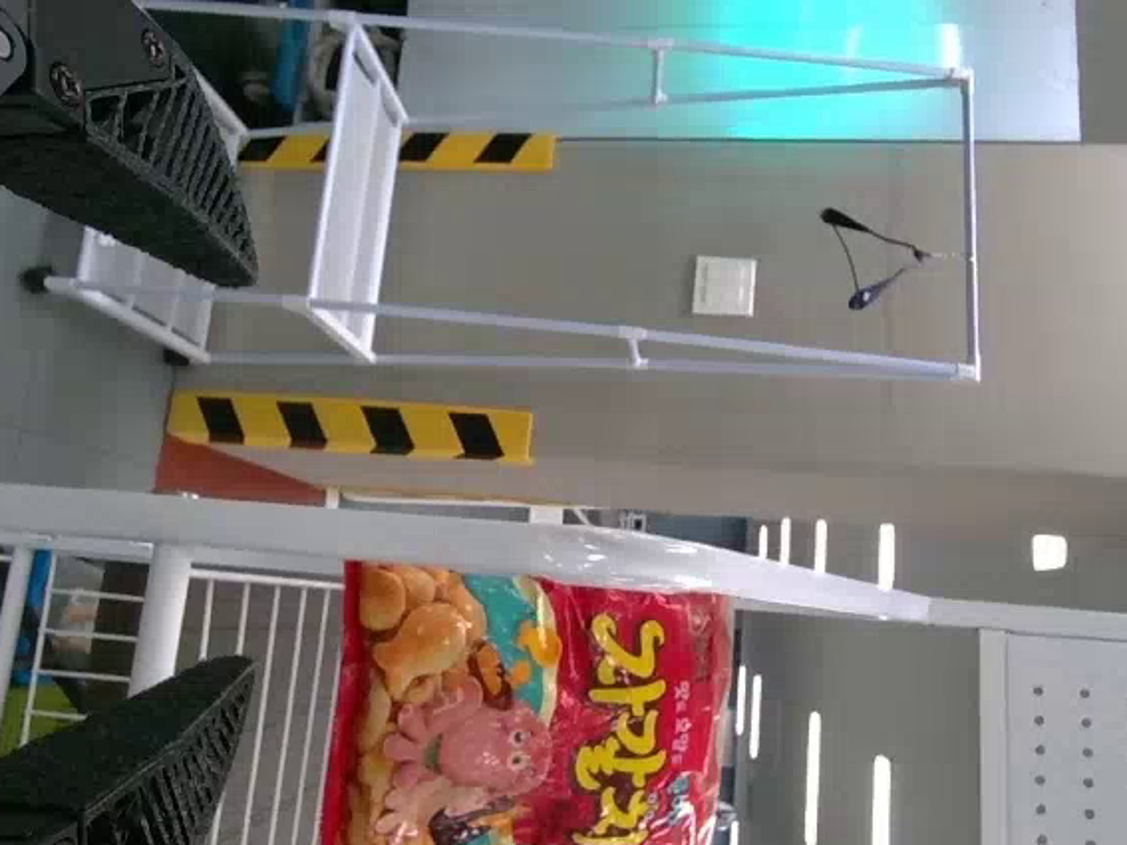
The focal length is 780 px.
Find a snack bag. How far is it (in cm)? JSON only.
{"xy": [519, 710], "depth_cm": 38.1}
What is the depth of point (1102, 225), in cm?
149.9
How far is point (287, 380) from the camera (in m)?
1.67
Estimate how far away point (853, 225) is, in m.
1.52
